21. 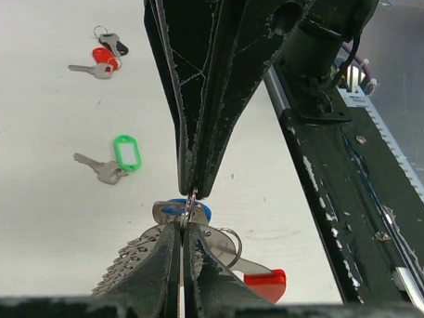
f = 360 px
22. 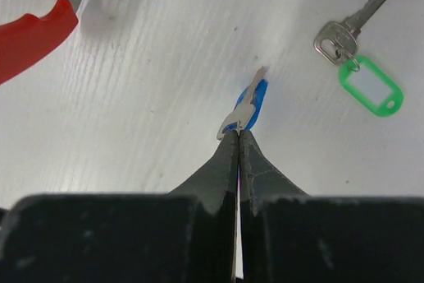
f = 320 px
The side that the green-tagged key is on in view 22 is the right.
